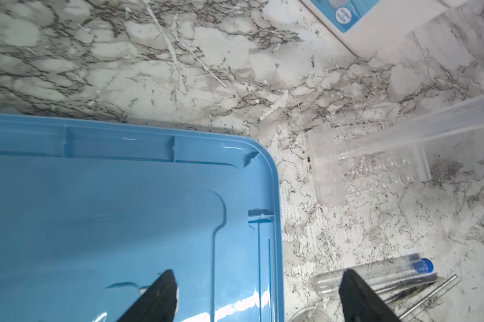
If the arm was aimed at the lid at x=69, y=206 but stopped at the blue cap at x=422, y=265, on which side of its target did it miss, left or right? Right.
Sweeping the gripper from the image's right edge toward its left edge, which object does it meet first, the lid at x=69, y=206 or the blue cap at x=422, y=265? The blue cap.
